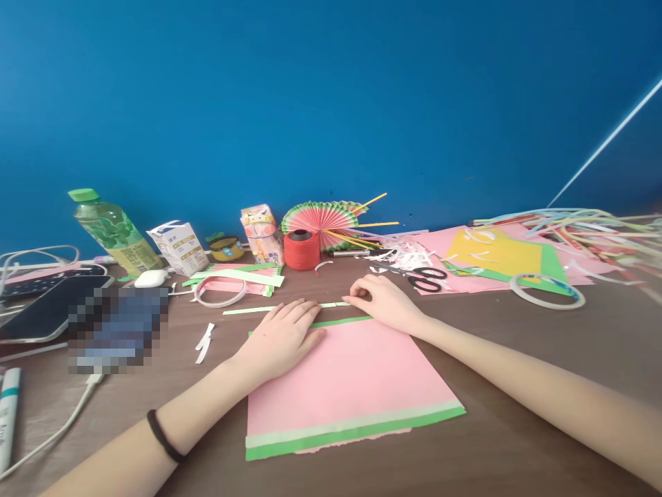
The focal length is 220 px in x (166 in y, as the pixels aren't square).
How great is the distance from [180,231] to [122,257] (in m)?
0.131

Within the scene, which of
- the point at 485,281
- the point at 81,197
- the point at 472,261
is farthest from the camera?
the point at 472,261

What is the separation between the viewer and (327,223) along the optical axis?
415 mm

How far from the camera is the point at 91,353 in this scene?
243 mm

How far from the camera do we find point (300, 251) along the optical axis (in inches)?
15.35

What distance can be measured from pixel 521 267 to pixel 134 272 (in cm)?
71.9

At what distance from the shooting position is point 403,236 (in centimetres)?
54.6

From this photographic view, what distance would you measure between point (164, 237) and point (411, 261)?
44.3 cm

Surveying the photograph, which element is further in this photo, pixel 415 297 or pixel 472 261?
pixel 472 261

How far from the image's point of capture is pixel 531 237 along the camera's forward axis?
0.539 metres

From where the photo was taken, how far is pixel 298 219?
1.331ft

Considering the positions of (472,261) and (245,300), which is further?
(472,261)

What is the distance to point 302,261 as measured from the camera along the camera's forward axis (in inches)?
15.96

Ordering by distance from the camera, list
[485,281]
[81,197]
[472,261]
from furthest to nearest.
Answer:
1. [472,261]
2. [485,281]
3. [81,197]

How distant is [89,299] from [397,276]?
510 millimetres

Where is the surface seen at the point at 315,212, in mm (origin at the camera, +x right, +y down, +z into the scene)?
(-29, -85, 389)

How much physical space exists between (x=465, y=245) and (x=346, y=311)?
34.3 cm

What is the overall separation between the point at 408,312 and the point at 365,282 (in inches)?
3.08

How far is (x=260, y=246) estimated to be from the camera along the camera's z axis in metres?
0.426

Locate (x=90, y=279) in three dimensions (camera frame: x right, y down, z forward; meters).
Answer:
(-0.377, 0.065, 0.299)

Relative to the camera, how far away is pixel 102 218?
0.975 feet

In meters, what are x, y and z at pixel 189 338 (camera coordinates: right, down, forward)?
(-0.195, 0.165, 0.279)
